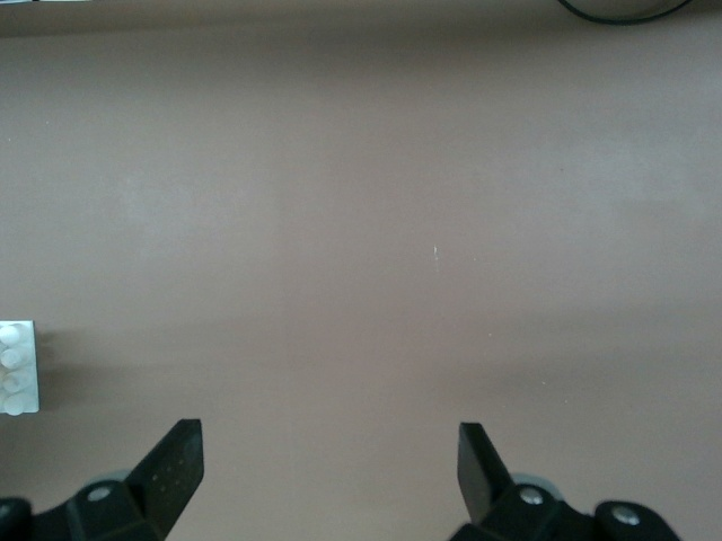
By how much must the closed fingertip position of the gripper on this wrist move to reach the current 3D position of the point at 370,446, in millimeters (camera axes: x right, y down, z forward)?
(20, 183, 441)

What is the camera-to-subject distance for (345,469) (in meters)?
0.61

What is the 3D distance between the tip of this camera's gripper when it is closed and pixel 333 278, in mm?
432

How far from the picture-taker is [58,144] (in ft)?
1.92

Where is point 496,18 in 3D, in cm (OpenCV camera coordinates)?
(17.5, -33.5, 57.1)

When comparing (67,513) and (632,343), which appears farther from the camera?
(632,343)

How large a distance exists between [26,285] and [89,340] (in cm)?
11.5

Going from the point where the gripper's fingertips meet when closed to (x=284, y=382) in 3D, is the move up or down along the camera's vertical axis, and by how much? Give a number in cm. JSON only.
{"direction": "down", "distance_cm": 9.2}

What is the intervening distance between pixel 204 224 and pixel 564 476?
606 millimetres

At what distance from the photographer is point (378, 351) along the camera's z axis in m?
0.60

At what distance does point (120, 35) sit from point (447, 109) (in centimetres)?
44.6

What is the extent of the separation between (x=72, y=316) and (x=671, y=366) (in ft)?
2.72

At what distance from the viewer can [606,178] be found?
581mm

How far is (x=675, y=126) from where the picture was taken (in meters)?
0.58

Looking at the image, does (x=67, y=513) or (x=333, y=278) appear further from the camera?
(x=333, y=278)

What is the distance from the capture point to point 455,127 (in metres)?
0.58

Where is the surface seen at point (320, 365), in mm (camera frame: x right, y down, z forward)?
(-59, 128, 599)

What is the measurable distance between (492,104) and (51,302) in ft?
2.16

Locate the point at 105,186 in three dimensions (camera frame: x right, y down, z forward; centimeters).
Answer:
(-35.0, -11.6, 58.7)

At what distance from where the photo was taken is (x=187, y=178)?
58.6 centimetres

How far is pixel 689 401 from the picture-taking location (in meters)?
0.60

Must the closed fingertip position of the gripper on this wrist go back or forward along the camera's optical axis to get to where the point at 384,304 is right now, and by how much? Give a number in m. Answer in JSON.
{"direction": "forward", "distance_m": 0.429}

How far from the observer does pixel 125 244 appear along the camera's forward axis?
0.59 metres

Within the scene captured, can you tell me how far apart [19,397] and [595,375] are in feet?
2.60
